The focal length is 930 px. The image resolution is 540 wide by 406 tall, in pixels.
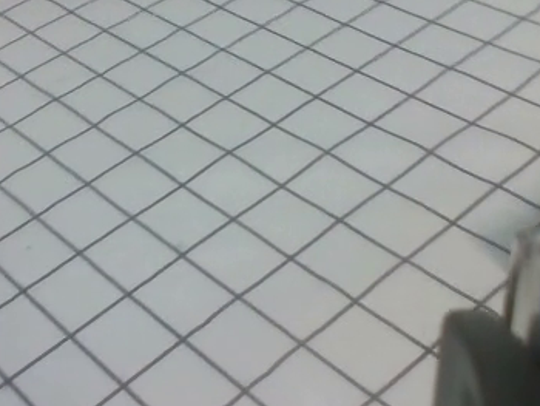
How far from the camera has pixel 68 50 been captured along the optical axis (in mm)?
710

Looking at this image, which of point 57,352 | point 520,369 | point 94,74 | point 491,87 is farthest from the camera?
point 94,74

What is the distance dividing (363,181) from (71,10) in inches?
12.82

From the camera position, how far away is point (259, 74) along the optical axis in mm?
658

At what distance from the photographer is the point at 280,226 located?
0.540 metres

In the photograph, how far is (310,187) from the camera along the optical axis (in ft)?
1.848

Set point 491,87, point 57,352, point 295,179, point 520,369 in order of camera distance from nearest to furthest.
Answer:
point 520,369 → point 57,352 → point 295,179 → point 491,87

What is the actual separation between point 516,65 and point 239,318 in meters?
0.275

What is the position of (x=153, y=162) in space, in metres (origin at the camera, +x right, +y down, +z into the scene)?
(-0.075, -0.026, 0.595)

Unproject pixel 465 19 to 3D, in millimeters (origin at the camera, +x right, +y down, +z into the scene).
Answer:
(139, -132, 685)

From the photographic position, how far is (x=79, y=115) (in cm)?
64.4

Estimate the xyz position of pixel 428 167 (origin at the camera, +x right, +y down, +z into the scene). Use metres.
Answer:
(0.094, -0.021, 0.567)

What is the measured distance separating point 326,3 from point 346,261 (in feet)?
0.914

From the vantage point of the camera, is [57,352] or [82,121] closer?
[57,352]

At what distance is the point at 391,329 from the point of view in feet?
1.563

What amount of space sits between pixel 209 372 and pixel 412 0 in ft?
1.205

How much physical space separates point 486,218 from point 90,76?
30.9 centimetres

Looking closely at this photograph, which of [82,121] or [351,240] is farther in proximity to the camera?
[82,121]

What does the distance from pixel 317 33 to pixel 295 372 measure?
1.021 ft

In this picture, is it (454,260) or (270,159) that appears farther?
(270,159)

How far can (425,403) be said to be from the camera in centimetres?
44.3

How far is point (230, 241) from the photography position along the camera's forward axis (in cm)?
53.4

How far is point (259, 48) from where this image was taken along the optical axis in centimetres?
68.4
